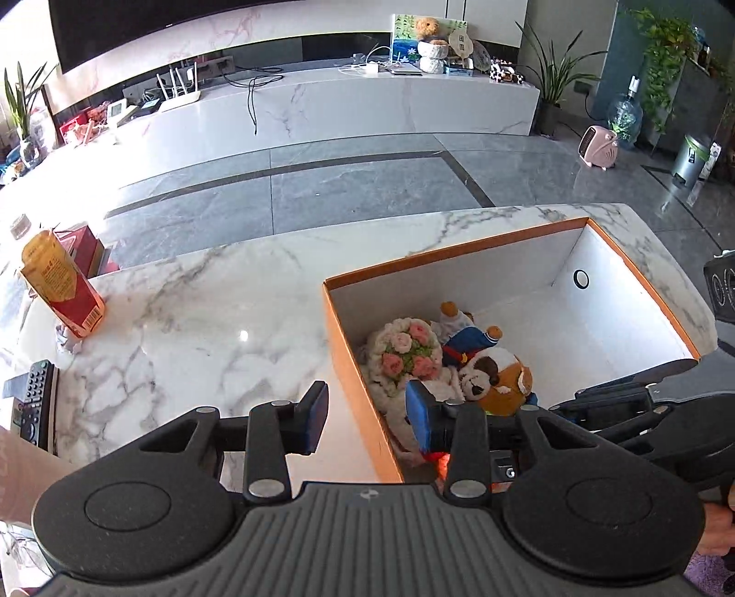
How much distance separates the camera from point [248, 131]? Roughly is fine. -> 1.30 m
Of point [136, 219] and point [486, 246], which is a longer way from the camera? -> Point [136, 219]
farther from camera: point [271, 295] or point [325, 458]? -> Point [271, 295]
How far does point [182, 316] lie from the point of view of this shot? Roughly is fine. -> 0.36 m
